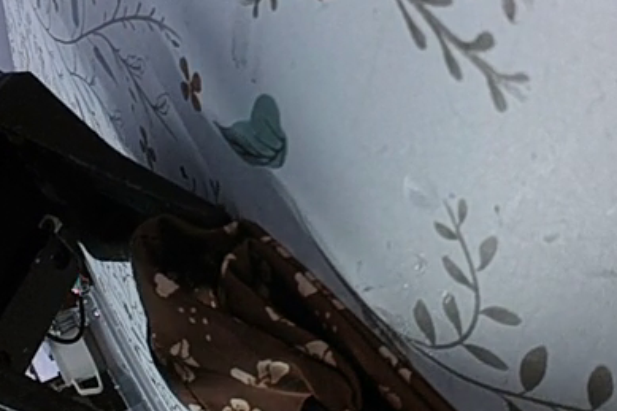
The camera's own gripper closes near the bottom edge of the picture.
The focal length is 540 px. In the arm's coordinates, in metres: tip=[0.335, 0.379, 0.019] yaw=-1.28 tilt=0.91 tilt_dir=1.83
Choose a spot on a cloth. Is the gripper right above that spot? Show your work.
Cloth: pixel (254, 338)
Where the gripper would land: (366, 391)
Gap right in the image ≈ -0.012 m
Gap up in the image ≈ 0.015 m
Image right, in the arm's axes = (cos(yaw), sin(yaw)) = (cos(-1.28), sin(-1.28)) = (0.287, -0.958)
Image up, in the arm's axes = (-sin(yaw), cos(yaw)) = (0.958, 0.287)
Move = gap right × image right + gap up × image up = -0.012 × (0.287, -0.958) + 0.015 × (0.958, 0.287) = (0.011, 0.016) m
Target = tip + move = (0.335, 0.379) + (0.011, 0.016) = (0.346, 0.395) m
Distance to move = √(0.011² + 0.016²) = 0.019 m
Lined up (within 0.02 m)? 0.019 < 0.02, so yes
